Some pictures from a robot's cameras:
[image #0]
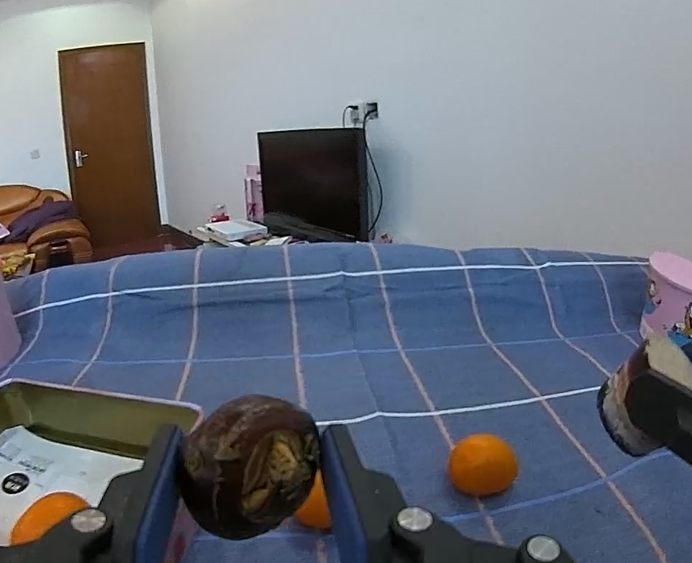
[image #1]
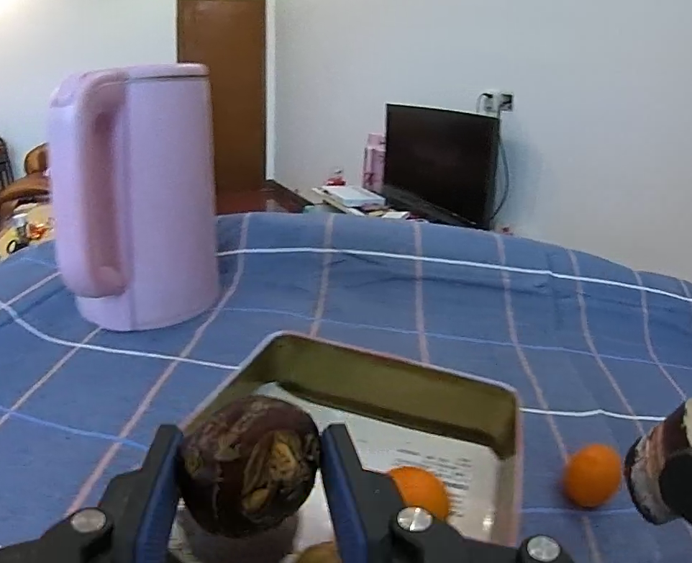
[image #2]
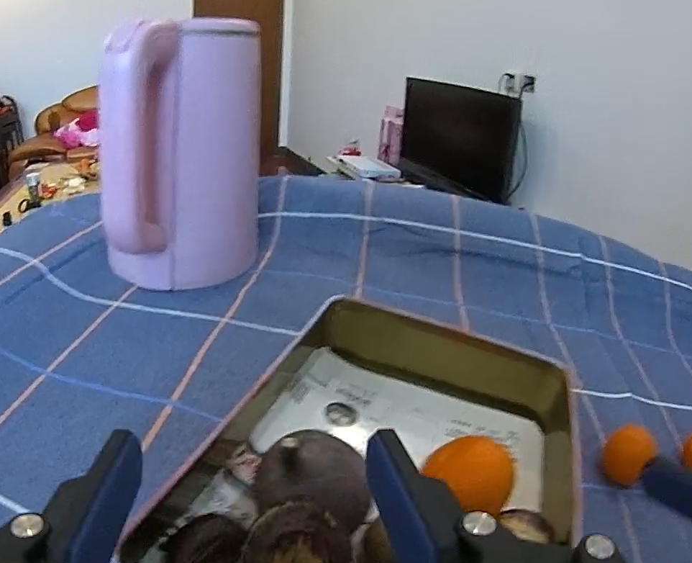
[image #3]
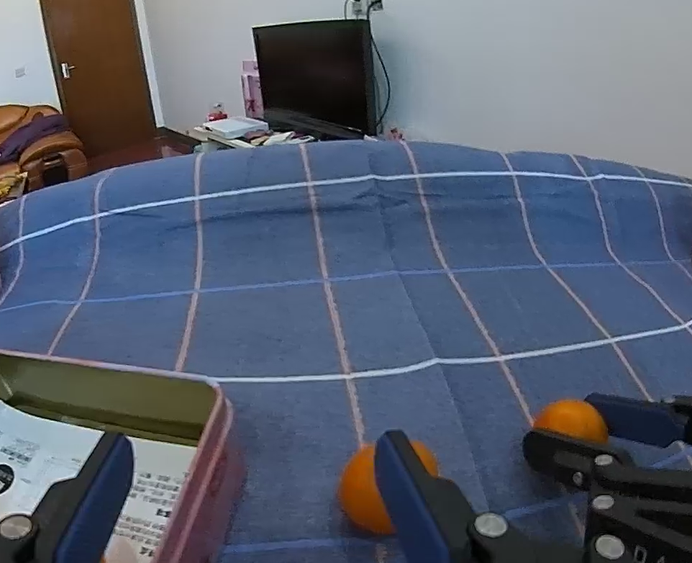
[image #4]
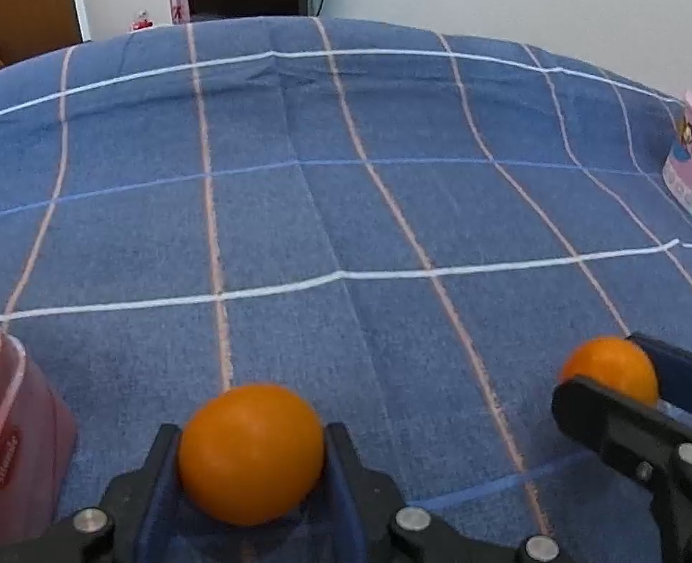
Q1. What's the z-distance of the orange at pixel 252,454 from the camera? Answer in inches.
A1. 3.6 in

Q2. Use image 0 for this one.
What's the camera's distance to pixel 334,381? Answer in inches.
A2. 12.7 in

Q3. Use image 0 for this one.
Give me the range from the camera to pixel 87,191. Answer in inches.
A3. 142.9 in

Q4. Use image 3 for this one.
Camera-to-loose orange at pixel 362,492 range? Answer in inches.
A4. 5.7 in

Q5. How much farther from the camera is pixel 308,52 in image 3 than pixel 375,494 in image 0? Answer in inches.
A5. 60.5 in

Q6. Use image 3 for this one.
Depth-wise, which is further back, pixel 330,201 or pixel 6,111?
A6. pixel 6,111

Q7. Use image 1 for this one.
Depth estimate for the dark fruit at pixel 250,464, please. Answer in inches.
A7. 3.7 in

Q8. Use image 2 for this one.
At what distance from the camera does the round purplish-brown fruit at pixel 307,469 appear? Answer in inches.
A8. 5.8 in

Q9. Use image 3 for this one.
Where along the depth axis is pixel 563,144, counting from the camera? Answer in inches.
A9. 44.0 in

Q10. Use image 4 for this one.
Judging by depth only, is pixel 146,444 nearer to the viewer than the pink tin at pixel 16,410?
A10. no

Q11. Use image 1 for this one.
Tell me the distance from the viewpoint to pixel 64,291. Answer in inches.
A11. 13.9 in

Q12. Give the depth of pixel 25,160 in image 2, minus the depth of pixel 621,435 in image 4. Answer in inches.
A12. 94.3 in

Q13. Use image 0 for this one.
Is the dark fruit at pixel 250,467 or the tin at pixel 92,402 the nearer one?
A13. the dark fruit

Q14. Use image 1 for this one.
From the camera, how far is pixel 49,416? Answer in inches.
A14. 8.6 in

